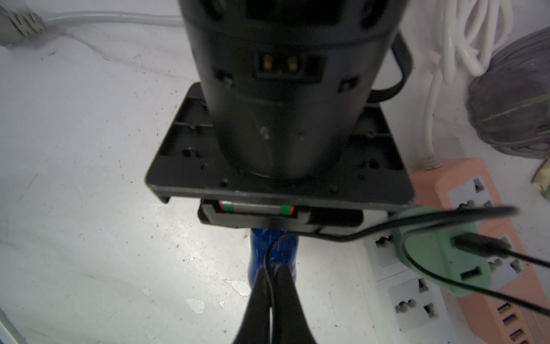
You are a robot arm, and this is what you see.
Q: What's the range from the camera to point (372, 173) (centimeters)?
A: roughly 7.4 cm
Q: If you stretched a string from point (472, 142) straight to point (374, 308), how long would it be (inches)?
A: roughly 7.1 in
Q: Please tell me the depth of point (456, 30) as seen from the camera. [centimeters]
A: roughly 15.2 cm
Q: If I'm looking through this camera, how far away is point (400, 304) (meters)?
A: roughly 0.158 m
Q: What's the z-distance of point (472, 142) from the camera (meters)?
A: roughly 0.194 m
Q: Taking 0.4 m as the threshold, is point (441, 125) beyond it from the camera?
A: no
